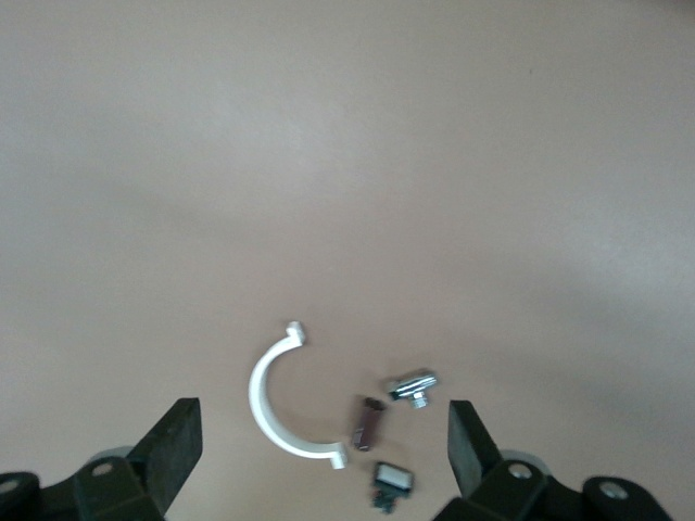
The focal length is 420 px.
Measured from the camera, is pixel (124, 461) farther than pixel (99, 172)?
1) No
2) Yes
1
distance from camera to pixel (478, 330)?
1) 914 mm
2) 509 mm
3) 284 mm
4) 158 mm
2
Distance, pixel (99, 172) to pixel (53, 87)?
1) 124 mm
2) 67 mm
1
